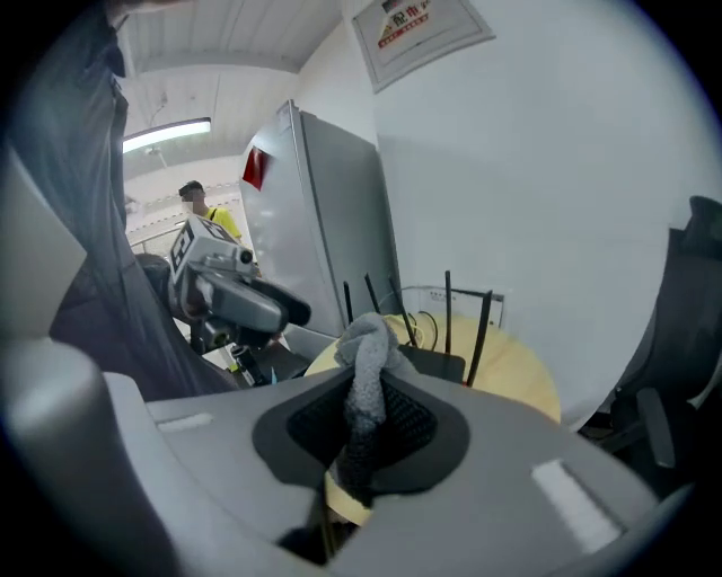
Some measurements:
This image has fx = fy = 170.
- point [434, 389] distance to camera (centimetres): 7.2
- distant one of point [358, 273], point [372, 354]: point [358, 273]
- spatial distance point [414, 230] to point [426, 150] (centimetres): 27.8
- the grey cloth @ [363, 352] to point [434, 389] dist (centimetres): 4.8
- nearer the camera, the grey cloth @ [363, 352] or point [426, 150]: grey cloth @ [363, 352]
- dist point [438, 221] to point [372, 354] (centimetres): 54.6
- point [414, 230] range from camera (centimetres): 59.2
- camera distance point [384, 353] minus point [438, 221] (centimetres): -41.5
